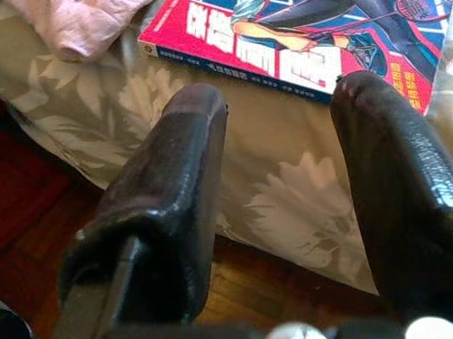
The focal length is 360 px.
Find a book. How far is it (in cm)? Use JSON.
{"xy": [287, 13], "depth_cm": 27.4}
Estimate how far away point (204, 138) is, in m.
0.068
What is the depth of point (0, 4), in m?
0.312
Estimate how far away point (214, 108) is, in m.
0.080
